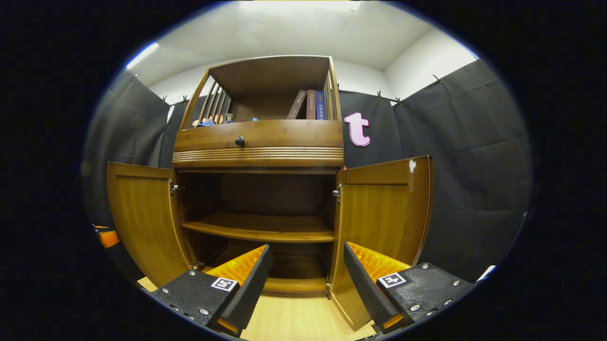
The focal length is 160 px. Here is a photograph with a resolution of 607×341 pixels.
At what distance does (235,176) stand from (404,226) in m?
0.81

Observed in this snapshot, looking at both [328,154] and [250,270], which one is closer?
[250,270]

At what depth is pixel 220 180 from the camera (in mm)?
769

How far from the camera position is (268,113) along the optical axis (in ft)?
2.81

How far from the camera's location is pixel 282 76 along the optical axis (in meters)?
0.67

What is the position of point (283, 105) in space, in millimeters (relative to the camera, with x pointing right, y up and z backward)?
(-130, 490, -864)

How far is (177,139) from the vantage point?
1.303ft

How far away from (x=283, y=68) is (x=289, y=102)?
285 millimetres

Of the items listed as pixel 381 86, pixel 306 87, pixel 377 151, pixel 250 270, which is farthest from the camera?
pixel 381 86

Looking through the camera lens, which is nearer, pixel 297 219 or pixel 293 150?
pixel 293 150

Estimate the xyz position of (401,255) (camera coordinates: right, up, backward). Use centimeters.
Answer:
(13.2, -12.6, -14.4)

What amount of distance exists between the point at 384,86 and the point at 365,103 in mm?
1476

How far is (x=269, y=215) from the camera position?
0.71 metres

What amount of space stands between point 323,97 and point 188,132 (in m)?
0.65

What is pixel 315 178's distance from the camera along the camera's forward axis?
828 mm

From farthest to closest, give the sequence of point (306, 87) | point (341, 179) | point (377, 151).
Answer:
point (377, 151)
point (306, 87)
point (341, 179)

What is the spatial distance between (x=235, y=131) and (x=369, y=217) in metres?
0.44

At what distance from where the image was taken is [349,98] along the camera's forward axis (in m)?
1.13

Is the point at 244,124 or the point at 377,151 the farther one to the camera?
the point at 377,151

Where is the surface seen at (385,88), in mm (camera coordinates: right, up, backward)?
(1376, 1637, -1904)

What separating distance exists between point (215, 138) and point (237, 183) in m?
0.43

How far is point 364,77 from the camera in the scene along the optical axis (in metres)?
1.89

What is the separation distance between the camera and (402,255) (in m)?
0.14
